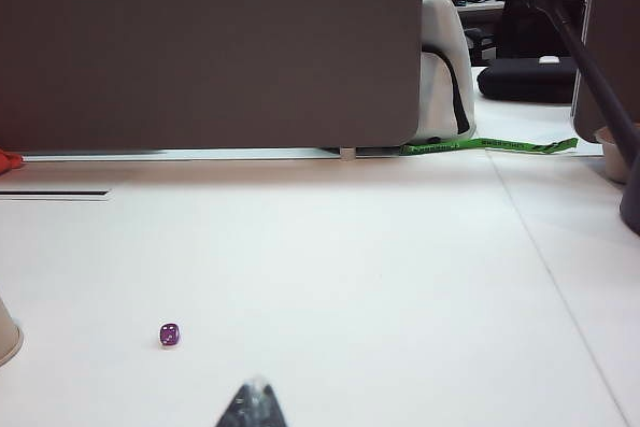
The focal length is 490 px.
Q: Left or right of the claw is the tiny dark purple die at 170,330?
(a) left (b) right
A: a
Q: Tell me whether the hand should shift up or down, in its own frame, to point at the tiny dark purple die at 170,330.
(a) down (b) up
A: a
